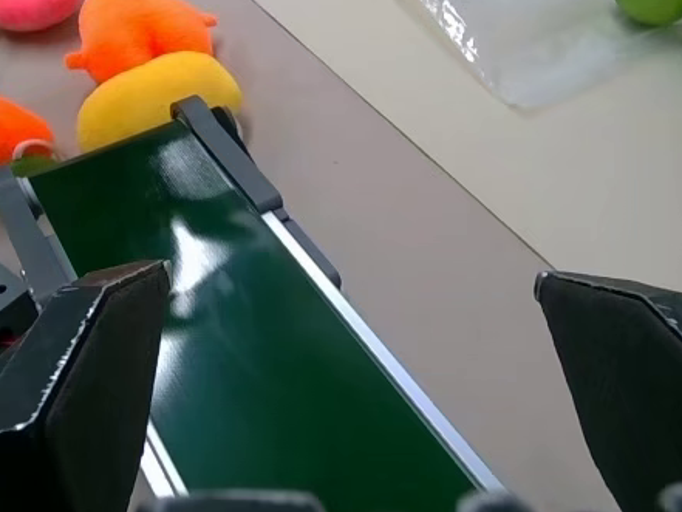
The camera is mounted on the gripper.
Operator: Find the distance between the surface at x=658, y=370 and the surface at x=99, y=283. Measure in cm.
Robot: 6.8
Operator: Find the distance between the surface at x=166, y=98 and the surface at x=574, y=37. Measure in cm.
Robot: 30.2
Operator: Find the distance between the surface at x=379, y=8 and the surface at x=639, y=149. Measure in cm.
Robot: 22.3
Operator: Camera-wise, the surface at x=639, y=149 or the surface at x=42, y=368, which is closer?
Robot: surface at x=42, y=368
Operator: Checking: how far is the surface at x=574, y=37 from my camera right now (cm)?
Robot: 45.5
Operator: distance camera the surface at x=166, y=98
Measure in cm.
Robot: 34.3
